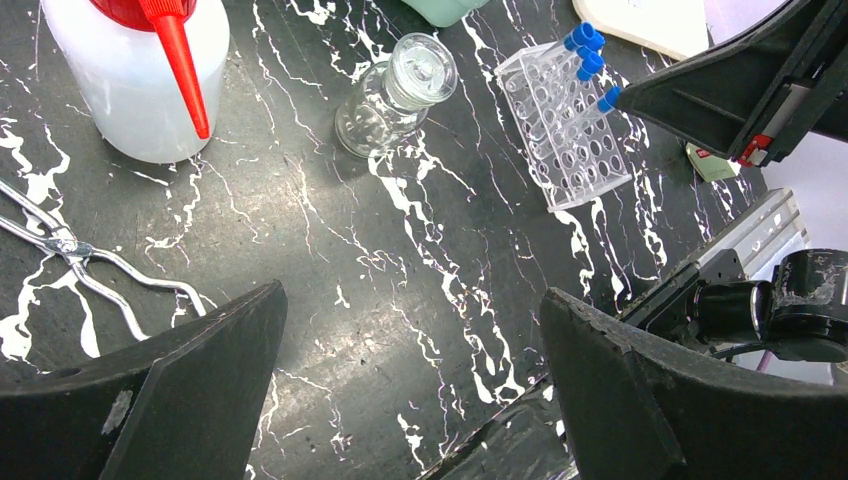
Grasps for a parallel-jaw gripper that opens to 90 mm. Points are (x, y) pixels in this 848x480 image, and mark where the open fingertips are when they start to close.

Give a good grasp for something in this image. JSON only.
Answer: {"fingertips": [[338, 44], [452, 140]]}

